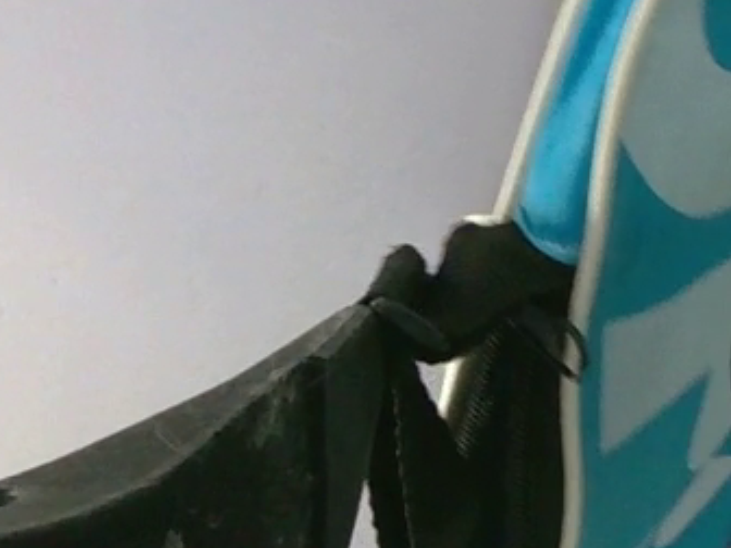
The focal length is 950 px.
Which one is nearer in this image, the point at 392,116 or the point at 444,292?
the point at 444,292

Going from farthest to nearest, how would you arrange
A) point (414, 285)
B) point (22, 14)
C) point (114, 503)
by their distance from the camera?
point (22, 14) > point (414, 285) > point (114, 503)

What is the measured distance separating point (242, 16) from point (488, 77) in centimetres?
24.2

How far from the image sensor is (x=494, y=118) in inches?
37.62

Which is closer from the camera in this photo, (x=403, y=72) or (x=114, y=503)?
(x=114, y=503)

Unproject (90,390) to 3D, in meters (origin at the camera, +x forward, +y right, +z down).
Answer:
(0.937, -0.237, 0.102)

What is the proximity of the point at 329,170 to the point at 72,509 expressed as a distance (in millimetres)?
872

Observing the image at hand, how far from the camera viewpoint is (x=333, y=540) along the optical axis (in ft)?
0.430

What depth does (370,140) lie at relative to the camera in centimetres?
94.7

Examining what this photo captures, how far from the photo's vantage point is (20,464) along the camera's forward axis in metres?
0.936

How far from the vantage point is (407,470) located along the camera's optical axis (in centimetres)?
17.2

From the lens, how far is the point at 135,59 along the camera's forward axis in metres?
0.929

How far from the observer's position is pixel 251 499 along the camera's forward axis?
10.1 centimetres

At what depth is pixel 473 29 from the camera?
3.118 ft

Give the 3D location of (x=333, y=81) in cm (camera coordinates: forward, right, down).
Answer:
(94.2, -2.7, -18.8)

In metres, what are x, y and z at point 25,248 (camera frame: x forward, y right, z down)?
(0.929, -0.291, -0.025)

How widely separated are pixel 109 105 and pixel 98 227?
0.111m

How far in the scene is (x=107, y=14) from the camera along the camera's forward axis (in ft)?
3.034

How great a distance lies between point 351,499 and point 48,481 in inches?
2.15

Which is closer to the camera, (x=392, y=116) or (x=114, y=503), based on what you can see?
(x=114, y=503)

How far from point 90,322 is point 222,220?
0.476 ft

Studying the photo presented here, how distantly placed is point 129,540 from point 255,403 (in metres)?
0.032

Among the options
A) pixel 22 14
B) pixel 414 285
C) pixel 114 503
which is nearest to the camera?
pixel 114 503
